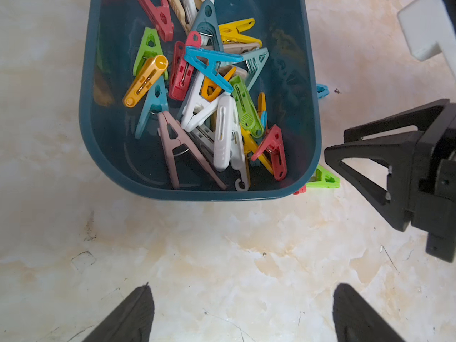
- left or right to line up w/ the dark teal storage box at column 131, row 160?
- Left
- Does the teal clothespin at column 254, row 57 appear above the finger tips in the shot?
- Yes
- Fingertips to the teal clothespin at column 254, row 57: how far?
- 21.3 centimeters
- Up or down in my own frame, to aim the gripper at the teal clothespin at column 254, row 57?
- Up
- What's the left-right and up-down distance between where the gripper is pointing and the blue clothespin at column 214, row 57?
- Left 2.0 centimeters / up 7.4 centimeters
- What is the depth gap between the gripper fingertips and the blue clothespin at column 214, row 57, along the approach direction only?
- 15.7 centimeters
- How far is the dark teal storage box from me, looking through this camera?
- 19.2 centimeters
